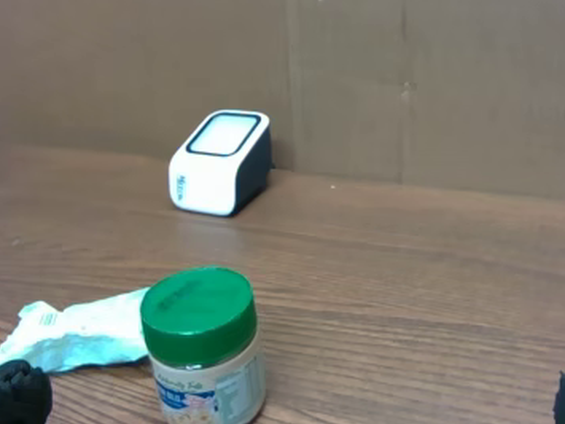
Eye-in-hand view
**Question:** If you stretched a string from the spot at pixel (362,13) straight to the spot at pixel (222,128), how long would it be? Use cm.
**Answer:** 21.1 centimeters

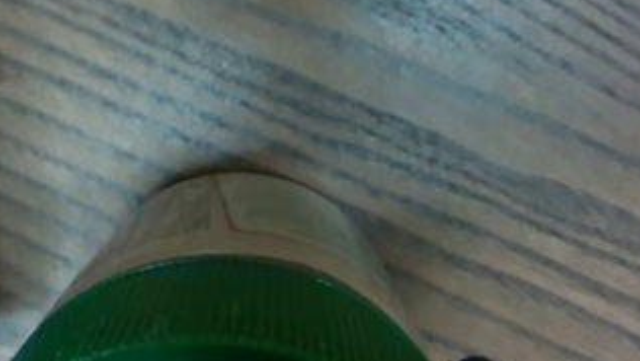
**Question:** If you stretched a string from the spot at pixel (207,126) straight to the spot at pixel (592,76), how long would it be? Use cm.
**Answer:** 8.3 centimeters

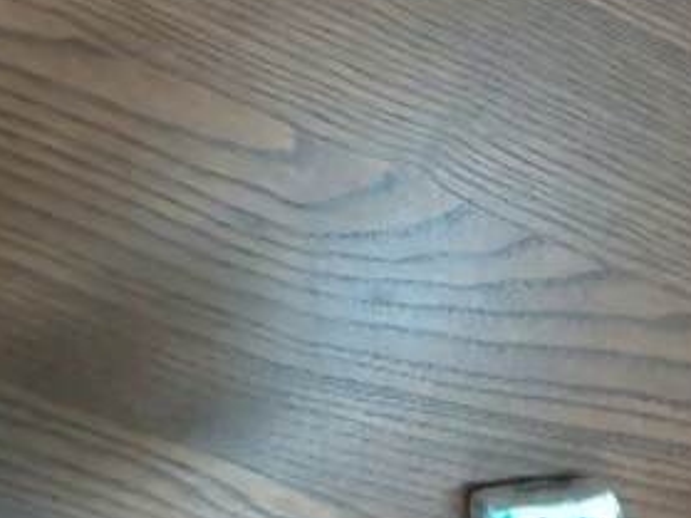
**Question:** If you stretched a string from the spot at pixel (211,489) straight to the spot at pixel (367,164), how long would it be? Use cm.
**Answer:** 13.2 centimeters

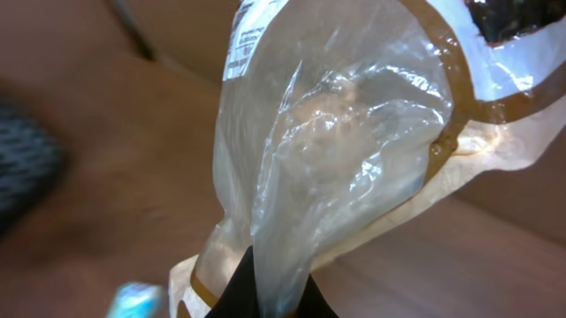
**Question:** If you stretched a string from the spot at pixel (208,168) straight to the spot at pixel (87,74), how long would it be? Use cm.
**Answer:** 52.6 centimeters

